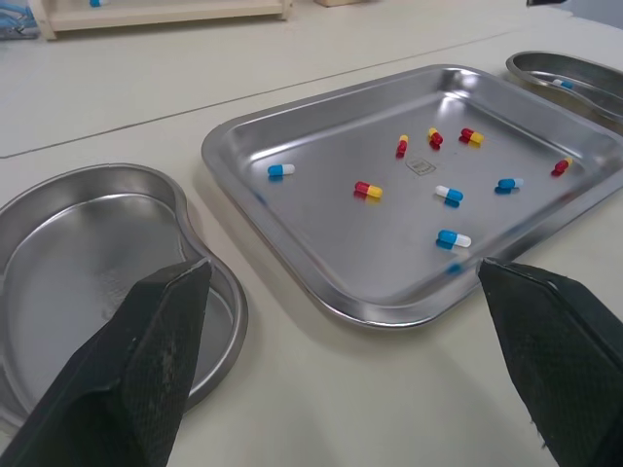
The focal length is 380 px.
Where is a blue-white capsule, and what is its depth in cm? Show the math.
Pixel: (449, 237)
Opposite edges: (438, 235), (470, 241)
Span in the image = √((470 − 438)² + (241 − 235)²) = 33 px
Actual span ≈ 2.1 cm
Depth = focal length × actual span / span in the image = 380 × 2.1 / 33 = 24.2 cm
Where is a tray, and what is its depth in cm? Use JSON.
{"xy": [366, 257], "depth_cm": 23.7}
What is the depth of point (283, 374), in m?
0.181
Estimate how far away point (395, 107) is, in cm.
36.7
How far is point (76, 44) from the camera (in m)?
0.432
